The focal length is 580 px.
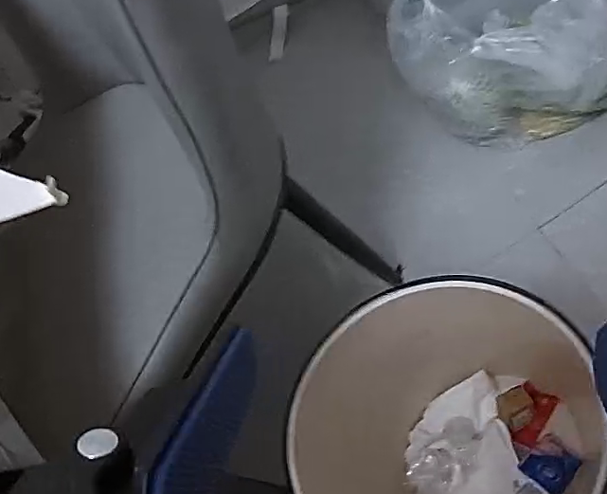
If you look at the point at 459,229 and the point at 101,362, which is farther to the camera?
the point at 459,229

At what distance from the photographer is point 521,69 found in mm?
773

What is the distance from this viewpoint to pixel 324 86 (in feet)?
3.792

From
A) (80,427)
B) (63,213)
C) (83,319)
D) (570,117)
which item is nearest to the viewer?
(80,427)

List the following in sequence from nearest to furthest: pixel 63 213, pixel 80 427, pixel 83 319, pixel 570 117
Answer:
1. pixel 80 427
2. pixel 83 319
3. pixel 63 213
4. pixel 570 117

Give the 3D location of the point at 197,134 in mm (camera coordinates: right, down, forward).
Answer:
(-85, -86, 447)

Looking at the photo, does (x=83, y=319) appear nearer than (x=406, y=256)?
Yes

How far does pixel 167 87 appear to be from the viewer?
1.336ft

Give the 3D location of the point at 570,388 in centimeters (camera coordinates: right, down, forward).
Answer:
(19.0, 10.9, 38.7)

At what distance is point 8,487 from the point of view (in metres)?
0.076

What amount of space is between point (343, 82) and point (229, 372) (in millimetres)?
1099

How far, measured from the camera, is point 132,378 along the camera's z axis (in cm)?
49.8

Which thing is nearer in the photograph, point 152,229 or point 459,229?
point 152,229

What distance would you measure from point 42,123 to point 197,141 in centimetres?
42.3

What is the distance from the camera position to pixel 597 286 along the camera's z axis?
75.8 cm

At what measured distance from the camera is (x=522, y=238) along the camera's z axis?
841mm

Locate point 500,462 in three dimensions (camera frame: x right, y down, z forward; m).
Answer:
(0.185, 0.219, 0.530)

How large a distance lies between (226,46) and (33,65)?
1.339 feet

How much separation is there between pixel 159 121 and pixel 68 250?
17.4cm

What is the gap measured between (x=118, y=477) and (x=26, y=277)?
2.019 feet

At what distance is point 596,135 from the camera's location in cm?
85.0

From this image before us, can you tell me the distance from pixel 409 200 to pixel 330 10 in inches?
22.14

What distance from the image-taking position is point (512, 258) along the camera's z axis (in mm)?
836
